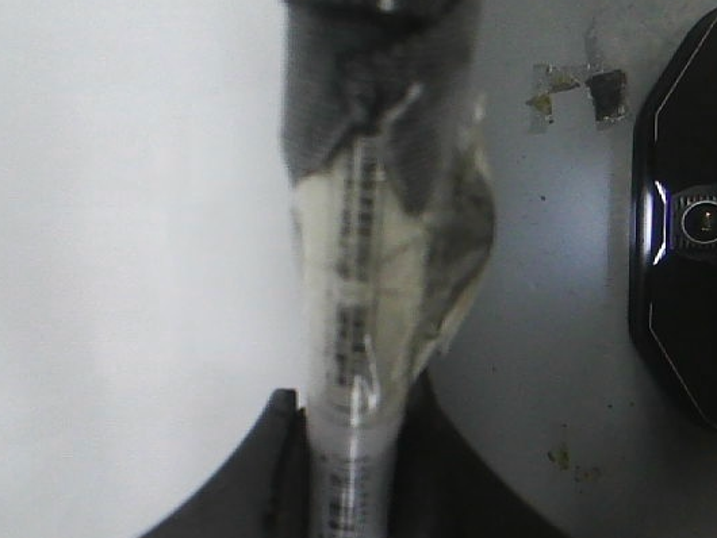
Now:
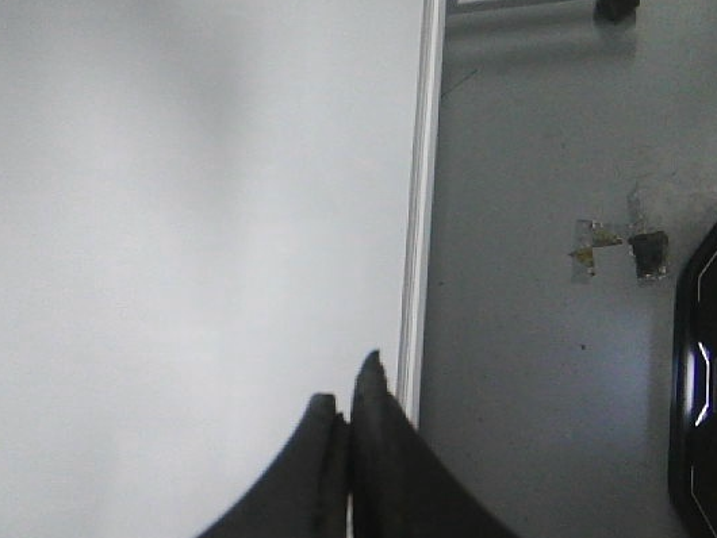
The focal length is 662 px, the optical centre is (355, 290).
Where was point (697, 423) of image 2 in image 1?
[655, 262]
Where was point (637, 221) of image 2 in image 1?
[595, 60]
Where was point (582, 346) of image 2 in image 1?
[542, 198]
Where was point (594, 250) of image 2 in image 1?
[552, 96]
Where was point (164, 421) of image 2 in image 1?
[92, 291]
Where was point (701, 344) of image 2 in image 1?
[658, 182]
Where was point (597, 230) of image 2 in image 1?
[554, 74]
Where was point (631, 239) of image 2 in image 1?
[588, 81]
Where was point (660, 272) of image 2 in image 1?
[619, 113]
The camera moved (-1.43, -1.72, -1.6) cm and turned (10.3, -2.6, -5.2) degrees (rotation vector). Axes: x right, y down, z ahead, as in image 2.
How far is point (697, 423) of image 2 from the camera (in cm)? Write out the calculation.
Match in image 1: (655, 262)
Lens distortion: small
With the camera's turn undone = (655, 262) rotated by (-10.3, 2.6, 5.2) degrees = (692, 412)
Parallax in y = 412 - 423 = -11 px
Pixels from centre = 412 - 290 = 122 px
Depth = (focal length * move down - pixels from centre * move ahead) / parallax = (662 * (-1.72) - 122 * (-1.6)) / (-11) = (-1138.64 - (-195.2)) / (-11) = -943.44 / (-11) = 85.8 cm
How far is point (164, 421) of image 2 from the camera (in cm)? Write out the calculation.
Match in image 1: (92, 291)
Lens distortion: small
With the camera's turn undone = (92, 291) rotated by (-10.3, 2.6, 5.2) degrees = (119, 388)
Parallax in x = 119 - 164 = -45 px
Pixels from centre = 119 - 355 = -236 px
Depth = (focal length * move right - pixels from centre * move ahead) / parallax = (662 * (-1.43) - (-236) * (-1.6)) / (-45) = (-946.66 - 377.6) / (-45) = -1324.26 / (-45) = 29.4 cm
